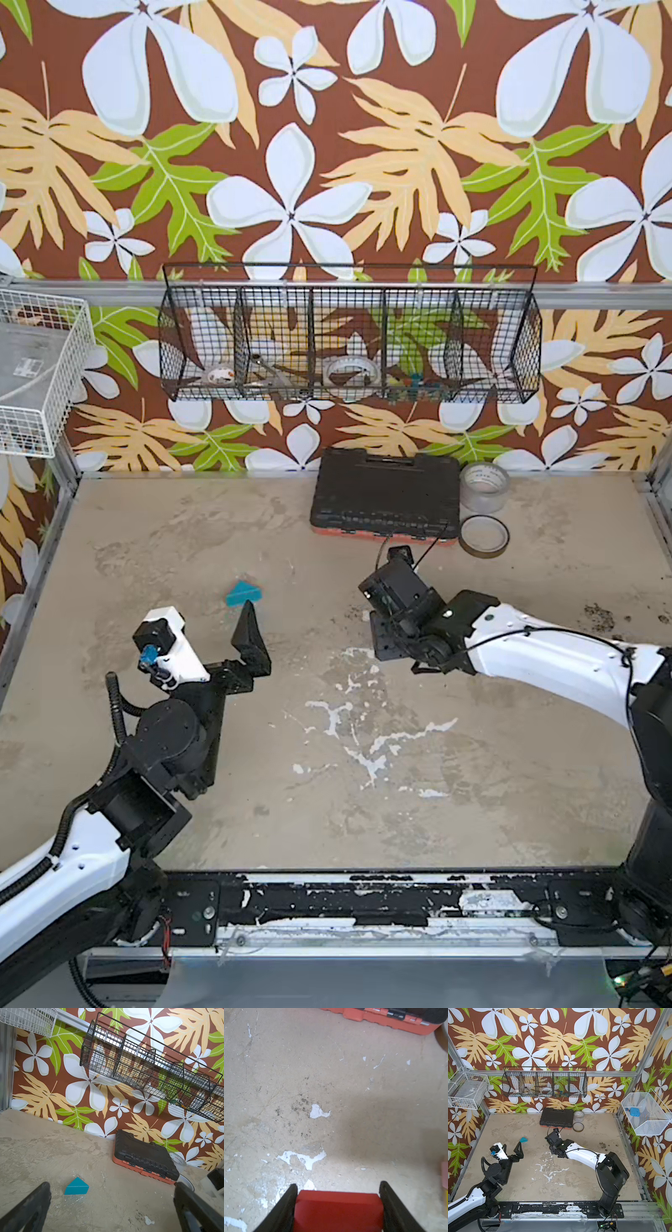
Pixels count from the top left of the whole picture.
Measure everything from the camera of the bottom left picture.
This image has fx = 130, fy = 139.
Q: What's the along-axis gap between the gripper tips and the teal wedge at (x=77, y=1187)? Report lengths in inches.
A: 6.0 inches.
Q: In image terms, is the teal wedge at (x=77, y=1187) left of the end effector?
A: Yes.
